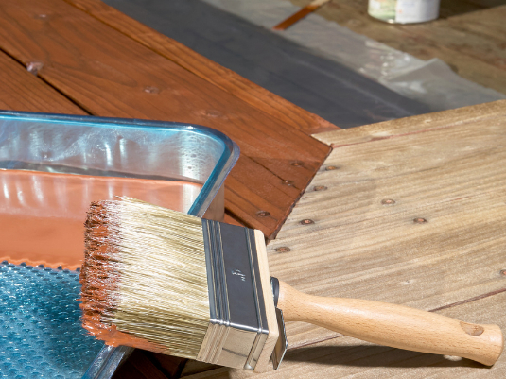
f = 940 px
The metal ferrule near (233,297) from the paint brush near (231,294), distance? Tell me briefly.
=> Somewhere around 0.1 in.
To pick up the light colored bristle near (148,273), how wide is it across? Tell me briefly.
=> Just about 3.8 in.
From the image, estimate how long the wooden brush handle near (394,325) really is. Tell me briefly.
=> It measures roughly 5.2 in.
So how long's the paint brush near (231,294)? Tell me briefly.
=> About 9.2 in, I think.
